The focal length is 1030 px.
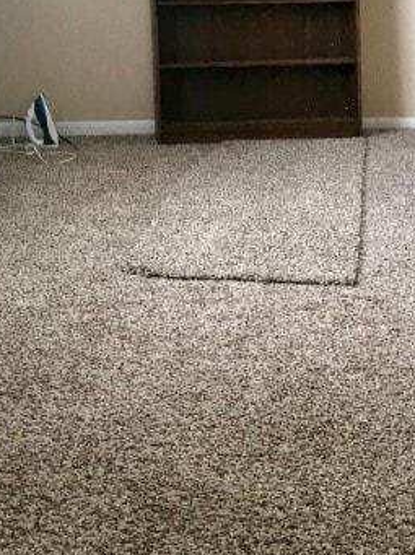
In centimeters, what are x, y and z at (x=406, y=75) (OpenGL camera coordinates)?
(97, 98, -489)

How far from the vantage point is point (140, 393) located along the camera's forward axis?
1.98m

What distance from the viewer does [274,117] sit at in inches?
186

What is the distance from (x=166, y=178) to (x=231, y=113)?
108 centimetres

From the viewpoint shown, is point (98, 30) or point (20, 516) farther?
point (98, 30)

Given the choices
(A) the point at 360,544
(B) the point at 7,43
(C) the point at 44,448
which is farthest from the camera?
(B) the point at 7,43

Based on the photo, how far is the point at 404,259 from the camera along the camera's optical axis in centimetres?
275

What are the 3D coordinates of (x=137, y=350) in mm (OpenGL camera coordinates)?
(-144, -148, -2183)

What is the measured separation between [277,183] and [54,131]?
118cm

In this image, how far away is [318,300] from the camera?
246cm

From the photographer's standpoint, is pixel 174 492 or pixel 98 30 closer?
pixel 174 492

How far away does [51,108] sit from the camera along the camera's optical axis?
15.8 ft

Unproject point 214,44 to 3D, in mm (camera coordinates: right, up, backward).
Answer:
(28, 1086, -4721)

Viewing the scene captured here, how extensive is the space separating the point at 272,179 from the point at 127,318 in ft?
4.86

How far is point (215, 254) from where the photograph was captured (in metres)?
2.79

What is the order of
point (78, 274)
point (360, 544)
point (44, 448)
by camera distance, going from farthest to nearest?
point (78, 274) → point (44, 448) → point (360, 544)

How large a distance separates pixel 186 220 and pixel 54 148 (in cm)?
145

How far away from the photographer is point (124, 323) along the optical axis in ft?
7.68

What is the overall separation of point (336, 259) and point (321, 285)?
20 cm

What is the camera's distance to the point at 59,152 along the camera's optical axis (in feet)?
14.4

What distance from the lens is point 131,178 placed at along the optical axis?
3828 millimetres

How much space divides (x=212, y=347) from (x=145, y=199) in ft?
4.49

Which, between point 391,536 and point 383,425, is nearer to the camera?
point 391,536
